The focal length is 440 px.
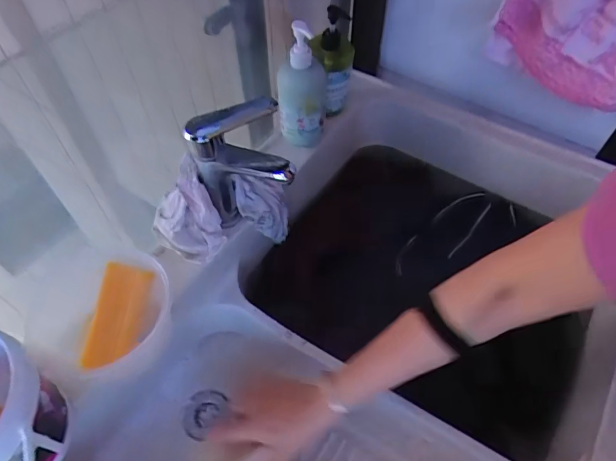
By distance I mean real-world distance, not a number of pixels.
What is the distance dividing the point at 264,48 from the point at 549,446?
74.2cm

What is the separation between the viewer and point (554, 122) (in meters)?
0.728

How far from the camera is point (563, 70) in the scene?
63.4cm

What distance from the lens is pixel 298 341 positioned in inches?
23.32

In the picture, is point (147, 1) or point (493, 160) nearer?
point (147, 1)

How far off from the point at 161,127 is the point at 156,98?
4.9cm

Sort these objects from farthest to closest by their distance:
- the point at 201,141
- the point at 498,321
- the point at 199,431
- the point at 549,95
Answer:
the point at 549,95, the point at 199,431, the point at 201,141, the point at 498,321

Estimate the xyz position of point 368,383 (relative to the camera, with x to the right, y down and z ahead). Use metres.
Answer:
(0.062, 0.158, 0.450)

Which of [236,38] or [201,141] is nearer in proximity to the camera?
[201,141]

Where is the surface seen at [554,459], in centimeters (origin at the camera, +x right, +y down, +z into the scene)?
(31.0, 28.8, 54.8)

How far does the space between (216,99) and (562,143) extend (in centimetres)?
61.5

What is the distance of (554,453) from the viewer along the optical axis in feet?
1.808

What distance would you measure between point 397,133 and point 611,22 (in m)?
0.336

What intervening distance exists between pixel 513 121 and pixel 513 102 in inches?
1.27

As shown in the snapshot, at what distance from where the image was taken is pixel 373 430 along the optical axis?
0.524 m

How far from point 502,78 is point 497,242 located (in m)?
0.271

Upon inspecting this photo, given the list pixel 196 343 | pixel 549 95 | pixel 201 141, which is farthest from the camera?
pixel 549 95

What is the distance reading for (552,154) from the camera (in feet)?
2.420

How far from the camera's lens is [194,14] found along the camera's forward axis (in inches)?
28.16

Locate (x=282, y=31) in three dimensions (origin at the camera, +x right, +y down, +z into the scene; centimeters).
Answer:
(-4.2, -32.6, 71.3)

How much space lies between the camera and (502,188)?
0.764 m

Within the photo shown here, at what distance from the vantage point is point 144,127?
745mm

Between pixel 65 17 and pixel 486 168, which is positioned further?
pixel 486 168
